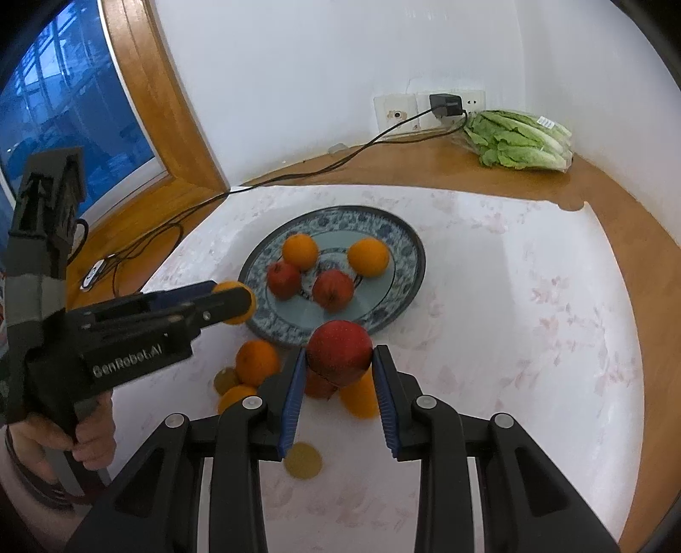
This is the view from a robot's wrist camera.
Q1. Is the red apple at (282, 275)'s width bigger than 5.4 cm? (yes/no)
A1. No.

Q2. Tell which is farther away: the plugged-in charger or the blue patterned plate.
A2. The plugged-in charger.

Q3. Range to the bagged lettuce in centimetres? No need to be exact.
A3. 31 cm.

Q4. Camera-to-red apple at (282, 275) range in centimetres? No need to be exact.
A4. 22 cm.

